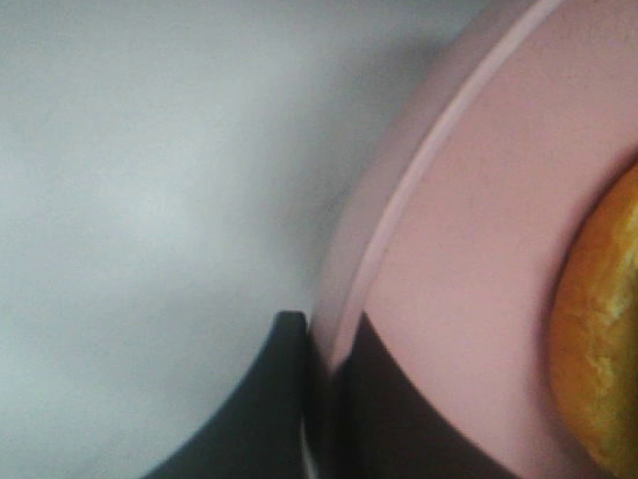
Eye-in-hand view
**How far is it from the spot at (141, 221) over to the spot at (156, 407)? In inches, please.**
2.8 inches.

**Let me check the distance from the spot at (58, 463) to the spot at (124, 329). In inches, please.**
2.0 inches.

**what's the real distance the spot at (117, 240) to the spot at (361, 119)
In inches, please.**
4.0 inches.

